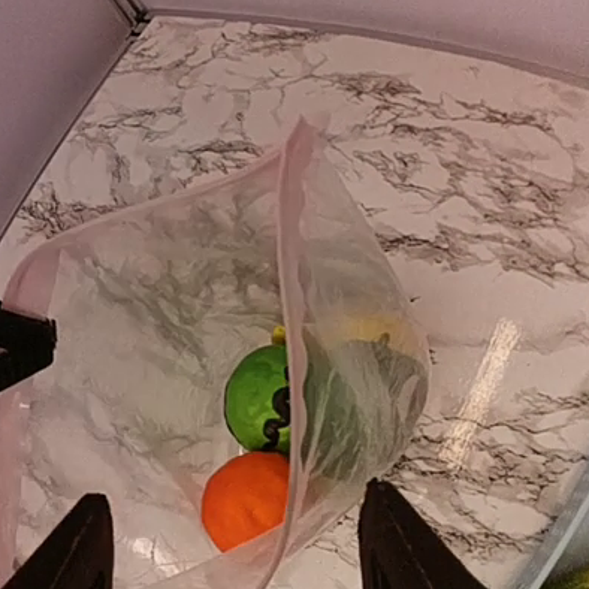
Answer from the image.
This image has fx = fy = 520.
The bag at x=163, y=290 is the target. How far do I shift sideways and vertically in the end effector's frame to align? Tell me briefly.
The gripper should go 6.1 centimeters left and 16.9 centimeters down.
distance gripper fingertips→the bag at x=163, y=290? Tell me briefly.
The bag at x=163, y=290 lies roughly 42.7 centimeters from the fingertips.
